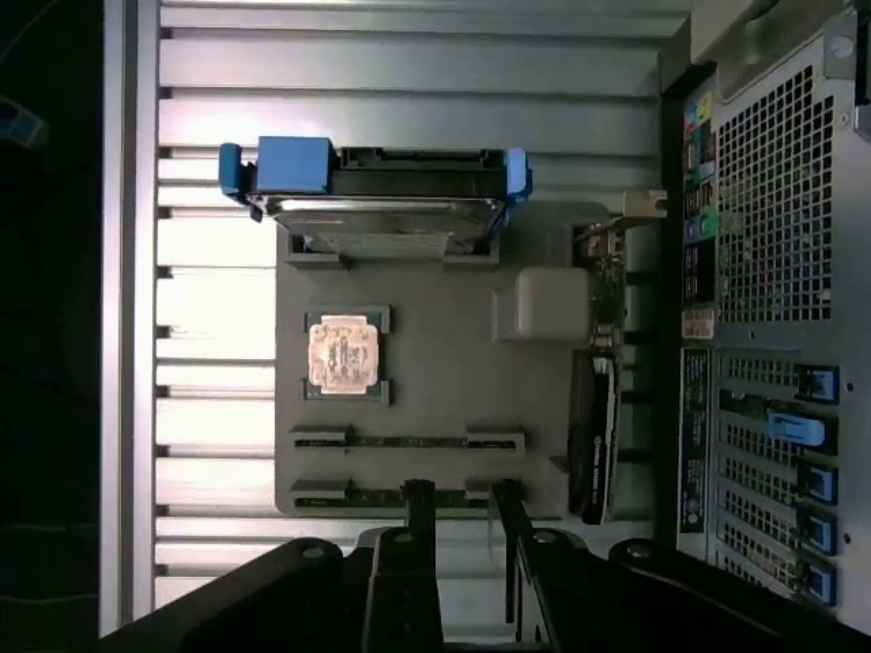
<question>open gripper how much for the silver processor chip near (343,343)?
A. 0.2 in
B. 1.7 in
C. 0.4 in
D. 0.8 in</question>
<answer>B</answer>
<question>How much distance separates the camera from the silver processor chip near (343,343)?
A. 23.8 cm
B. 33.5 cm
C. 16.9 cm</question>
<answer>B</answer>
